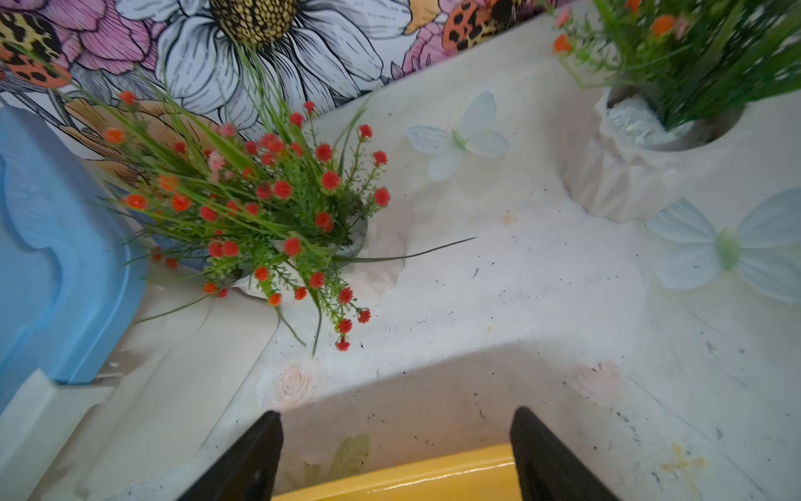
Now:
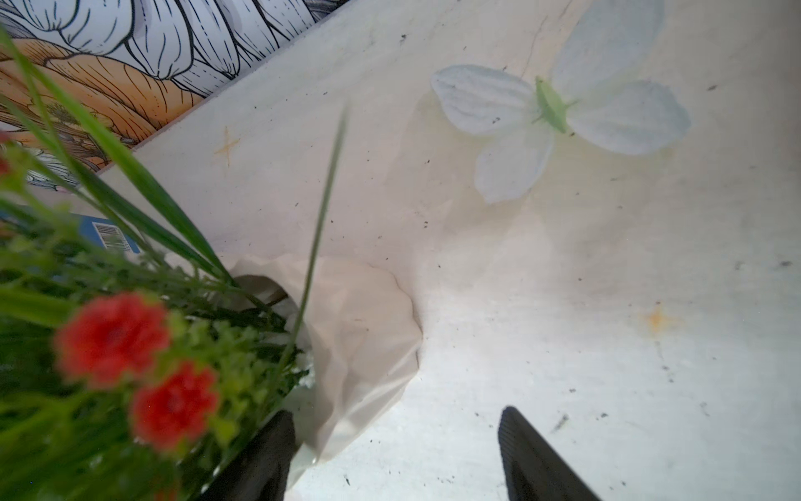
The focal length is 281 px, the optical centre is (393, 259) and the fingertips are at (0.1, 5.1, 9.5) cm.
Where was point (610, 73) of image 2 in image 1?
[480, 128]
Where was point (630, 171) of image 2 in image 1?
[491, 164]
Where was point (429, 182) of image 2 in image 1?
[406, 175]
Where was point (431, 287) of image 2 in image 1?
[410, 226]
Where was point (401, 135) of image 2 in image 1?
[392, 154]
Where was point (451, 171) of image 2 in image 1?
[416, 170]
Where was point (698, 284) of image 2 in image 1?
[520, 202]
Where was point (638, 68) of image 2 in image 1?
[490, 125]
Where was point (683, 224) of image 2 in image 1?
[512, 181]
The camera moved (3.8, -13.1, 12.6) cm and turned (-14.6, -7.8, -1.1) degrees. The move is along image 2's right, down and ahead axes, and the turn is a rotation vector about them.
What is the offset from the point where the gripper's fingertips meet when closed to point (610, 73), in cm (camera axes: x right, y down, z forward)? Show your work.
Match in image 1: (480, 128)
Lens distortion: small
With the camera's turn undone = (480, 128) rotated by (14.6, 7.8, 1.1) degrees = (549, 17)
Parallax in x = 549 − 610 = -61 px
Pixels from centre = 549 − 393 = 156 px
Depth = (focal length × move right − pixels from centre × move ahead) / parallax = (281 × 3.8 − 156 × 12.6) / (-61) = (1067.8 − 1965.6) / (-61) = -897.8 / (-61) = 14.7 cm
Right of the camera ≈ 11.4 cm
Down from the camera ≈ -9.1 cm
From the fingertips = (right, down, depth) − fingertips = (11.4, -9.1, 14.7) − (0.1, 5.1, 9.5) = (11.3, -14.2, 5.2) cm
Between the fingers? no
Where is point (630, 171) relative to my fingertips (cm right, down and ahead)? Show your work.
Match in image 1: (491, 164)
Lens distortion: small, but non-square pixels can throw off triangulation
Depth by eye ≈ 13.4 cm
Right of the camera ≈ 11.3 cm
Down from the camera ≈ -3.9 cm
From the fingertips = (right, down, depth) − fingertips = (11.3, -3.9, 13.4) − (0.1, 5.1, 9.5) = (11.2, -9.0, 3.9) cm
Between the fingers? no
